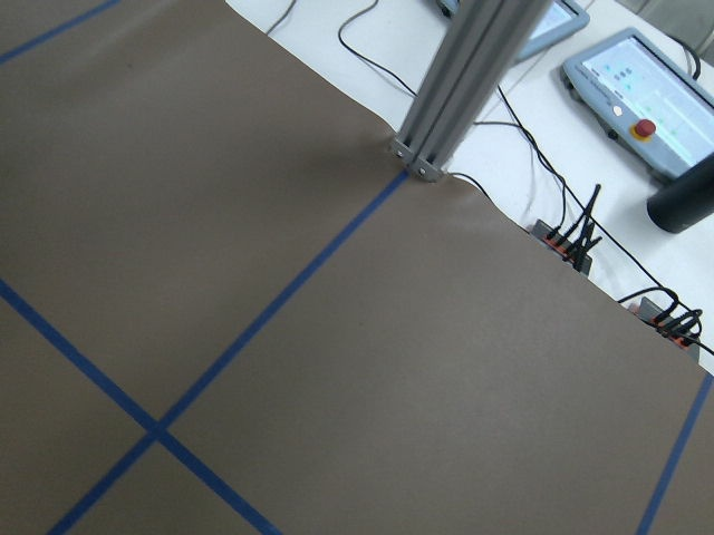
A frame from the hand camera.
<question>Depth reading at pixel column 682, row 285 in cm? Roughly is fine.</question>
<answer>About 69 cm.</answer>
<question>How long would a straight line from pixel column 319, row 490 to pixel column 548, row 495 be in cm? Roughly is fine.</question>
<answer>About 21 cm.</answer>
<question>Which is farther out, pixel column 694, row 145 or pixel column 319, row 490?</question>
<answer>Pixel column 694, row 145.</answer>
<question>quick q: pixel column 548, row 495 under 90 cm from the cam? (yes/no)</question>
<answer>Yes.</answer>
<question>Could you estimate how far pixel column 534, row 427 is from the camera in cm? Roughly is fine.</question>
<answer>About 48 cm.</answer>
